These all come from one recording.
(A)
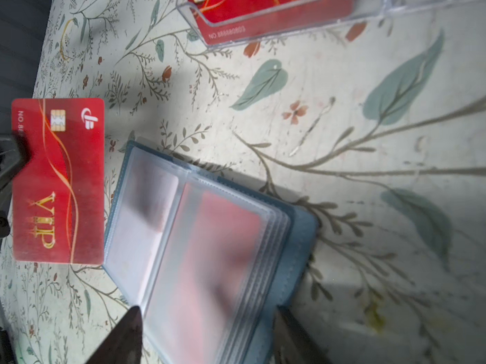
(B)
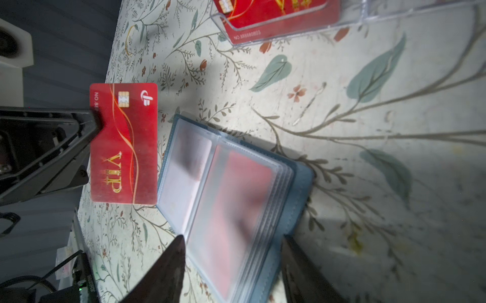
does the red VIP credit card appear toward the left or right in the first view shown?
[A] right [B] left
B

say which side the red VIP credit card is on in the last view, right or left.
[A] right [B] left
B

